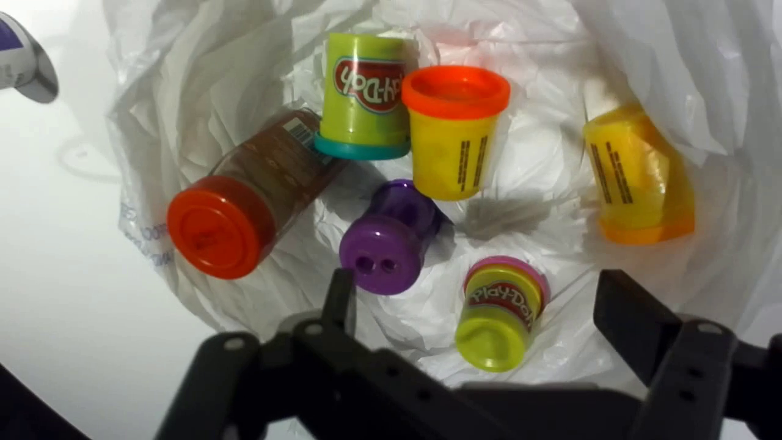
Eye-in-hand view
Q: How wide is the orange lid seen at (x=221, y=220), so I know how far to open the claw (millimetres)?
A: ~41 mm.
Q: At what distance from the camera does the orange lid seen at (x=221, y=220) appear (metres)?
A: ~0.181 m.
